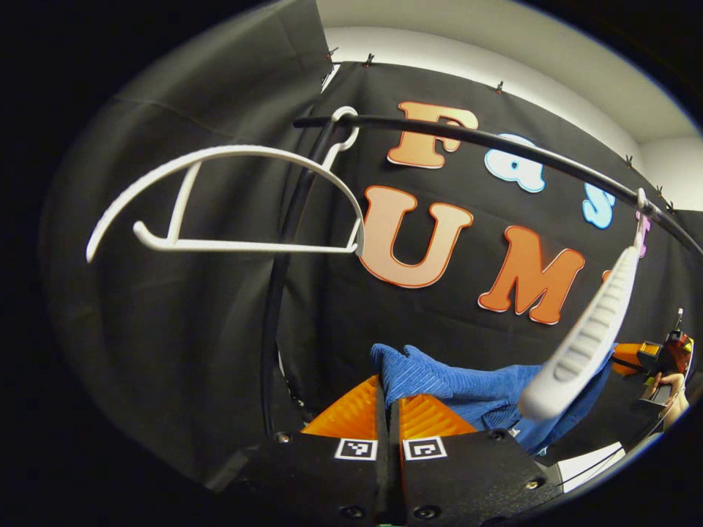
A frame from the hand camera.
1. When you look at this photo, can you tell me which of the two, the point at [295, 235] or the point at [453, 255], is positioned farther away from the camera that took it? Reply in plain English.
The point at [453, 255] is the more distant one.
2. When you look at this photo, can you tell me which of the two, the point at [482, 261] or the point at [365, 285], is positioned farther away from the camera that took it? Reply in plain English.
The point at [365, 285] is the more distant one.
3. Distance of the point at [225, 410] from camera < 20 cm?
no
4. What's the length of the vector from the point at [482, 261] to the point at [480, 270] (centimetres)? Reply in plain English.
It's about 3.2 cm.
5. How far from the camera would you say the point at [507, 346] is (centimetres)? Reply in plain English.
65.1 cm, roughly.
6. Need depth of the point at [480, 270] from the camera. Give it in centimetres. Reply in plain English.
About 64.9 cm from the camera.
